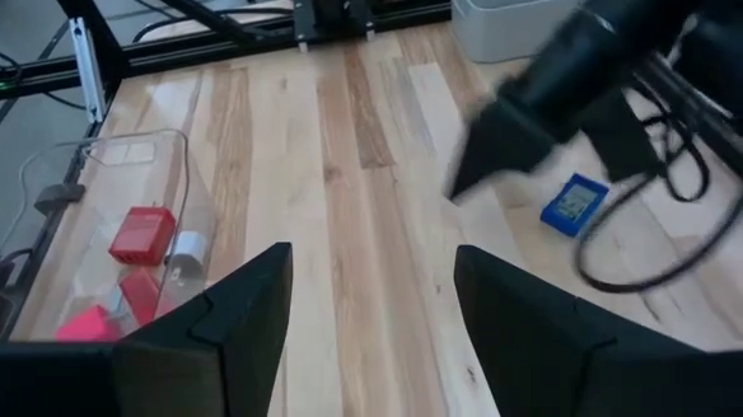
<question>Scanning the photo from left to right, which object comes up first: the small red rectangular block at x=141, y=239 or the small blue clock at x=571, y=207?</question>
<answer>the small red rectangular block</answer>
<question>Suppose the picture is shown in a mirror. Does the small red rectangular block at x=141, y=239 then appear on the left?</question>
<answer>no</answer>
